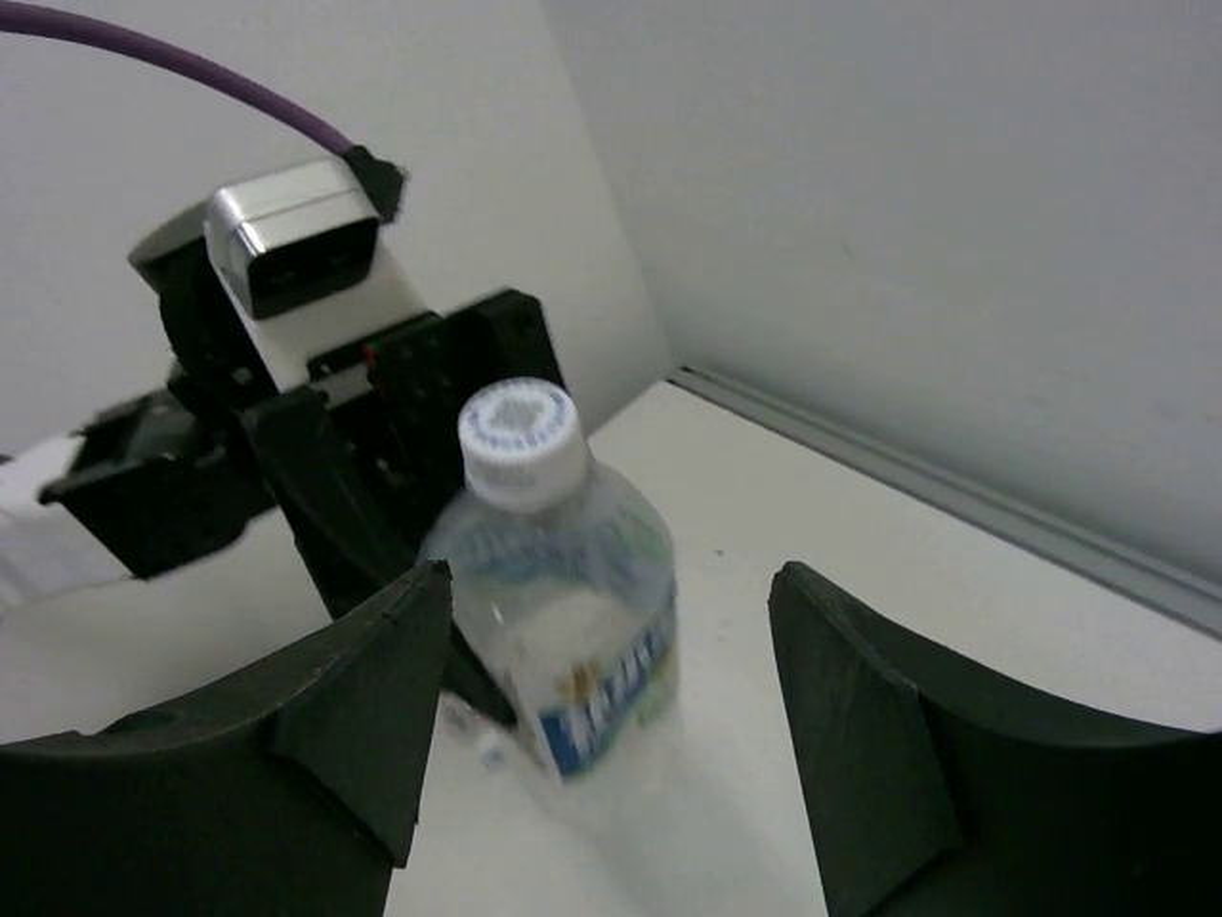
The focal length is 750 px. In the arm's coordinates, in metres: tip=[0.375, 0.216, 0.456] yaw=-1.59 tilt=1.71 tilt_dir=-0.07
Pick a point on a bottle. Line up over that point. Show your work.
Bottle: pixel (558, 553)
Spot straight below the gripper: below the picture
Offset right in the picture ≈ -0.023 m
Offset up in the picture ≈ 0.034 m
Picture right, in the arm's axes = (cos(yaw), sin(yaw)) = (cos(-1.59), sin(-1.59)) = (-0.019, -1.000)
Picture up, in the arm's axes = (-sin(yaw), cos(yaw)) = (1.000, -0.019)
Move = offset right · picture right + offset up · picture up = -0.023 · (-0.019, -1.000) + 0.034 · (1.000, -0.019) = (0.034, 0.022) m
New position = tip + move = (0.375, 0.216) + (0.034, 0.022) = (0.409, 0.238) m
Length of the move = √(0.034² + 0.022²) = 0.040 m
Lined up before the move (within 0.02 m)? 0.040 ≥ 0.02, so no
